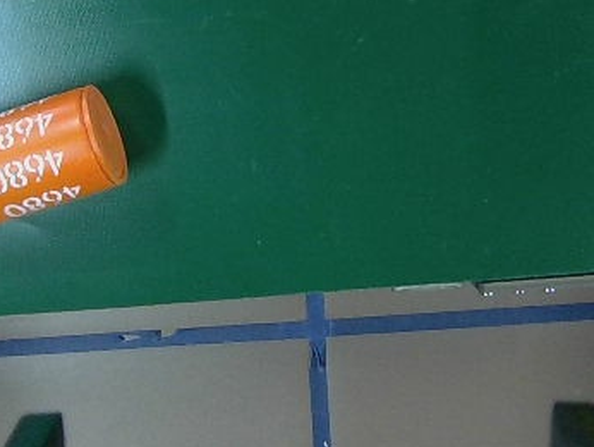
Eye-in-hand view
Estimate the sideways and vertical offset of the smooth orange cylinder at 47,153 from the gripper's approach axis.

3.8 inches to the left; 1.2 inches up.

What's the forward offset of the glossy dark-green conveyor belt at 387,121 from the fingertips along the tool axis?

8.2 inches.

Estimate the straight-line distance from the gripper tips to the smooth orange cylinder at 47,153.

8.2 inches.

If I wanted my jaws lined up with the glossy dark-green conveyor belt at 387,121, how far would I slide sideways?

2.1 inches to the right.

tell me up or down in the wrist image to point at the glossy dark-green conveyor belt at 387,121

Up.

